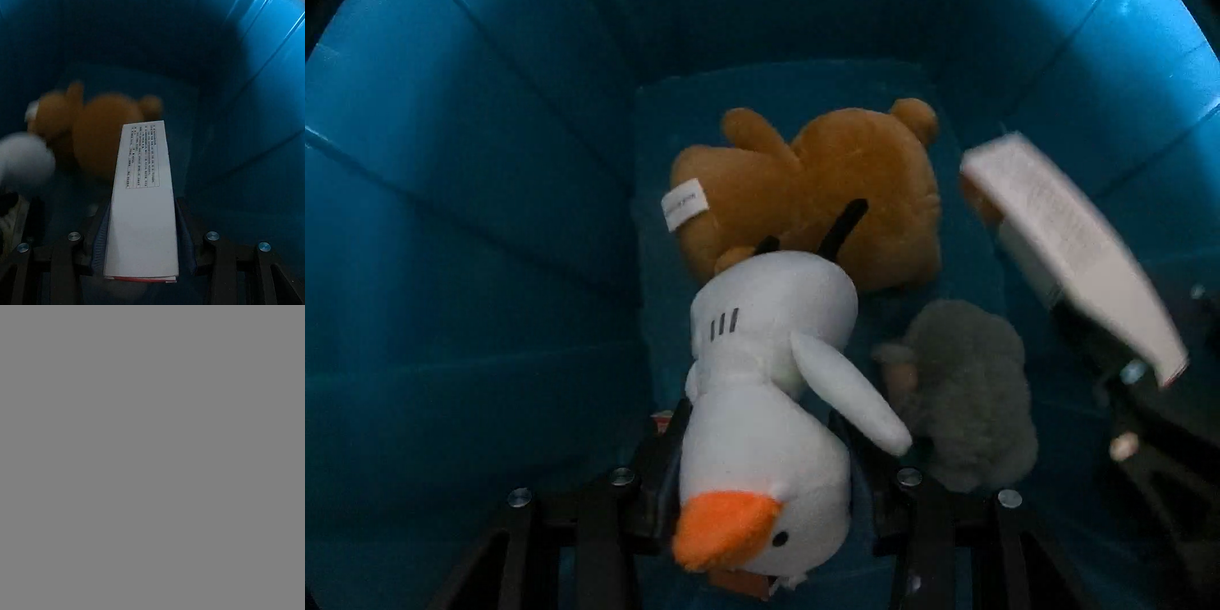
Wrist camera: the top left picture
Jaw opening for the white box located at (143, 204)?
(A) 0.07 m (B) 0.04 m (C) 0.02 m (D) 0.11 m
(B)
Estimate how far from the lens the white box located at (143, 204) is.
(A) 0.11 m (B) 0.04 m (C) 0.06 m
(A)
